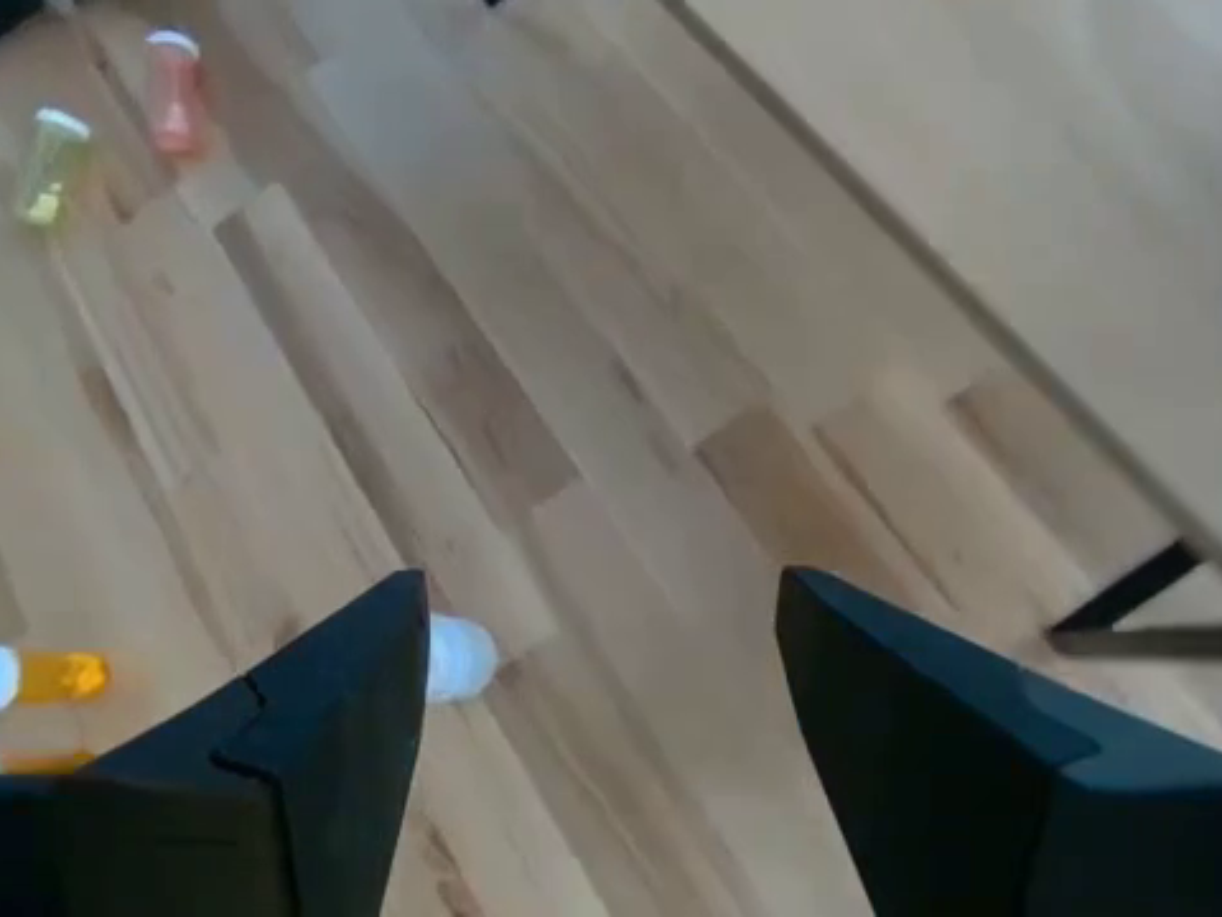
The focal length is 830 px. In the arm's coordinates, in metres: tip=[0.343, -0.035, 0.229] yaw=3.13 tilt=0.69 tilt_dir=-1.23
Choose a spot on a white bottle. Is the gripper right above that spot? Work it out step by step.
White bottle: at (454, 655)
Going straight down, the gripper lands at: (720, 665)
Gap right in the picture ≈ -0.102 m
Gap up in the picture ≈ 0.004 m
Picture right, in the arm's axes = (cos(yaw), sin(yaw)) = (cos(3.13), sin(3.13)) = (-1.000, 0.012)
Picture up, in the arm's axes = (-sin(yaw), cos(yaw)) = (-0.012, -1.000)
Move = gap right · picture right + gap up · picture up = -0.102 · (-1.000, 0.012) + 0.004 · (-0.012, -1.000) = (0.102, -0.005) m
Goal = tip + move = (0.343, -0.035) + (0.102, -0.005) = (0.445, -0.040) m
Length of the move = √(0.102² + (-0.005)²) = 0.102 m
Lined up (within 0.02 m)? 0.102 ≥ 0.02, so no
